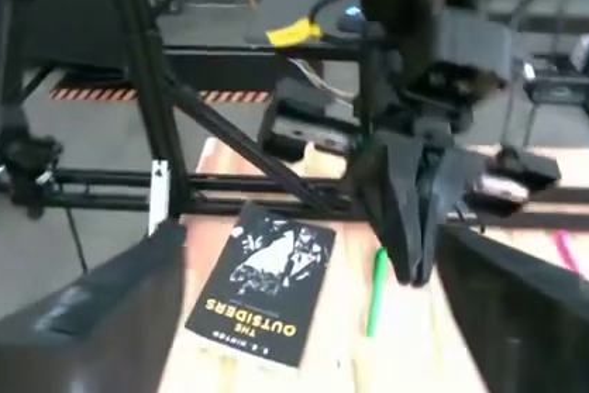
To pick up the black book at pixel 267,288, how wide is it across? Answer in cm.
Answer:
Roughly 13.6 centimetres.
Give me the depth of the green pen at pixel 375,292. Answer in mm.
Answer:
Roughly 580 millimetres.
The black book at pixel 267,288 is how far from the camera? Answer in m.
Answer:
Roughly 0.577 metres.
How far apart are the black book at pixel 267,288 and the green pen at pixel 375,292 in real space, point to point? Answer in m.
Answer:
Roughly 0.138 metres.
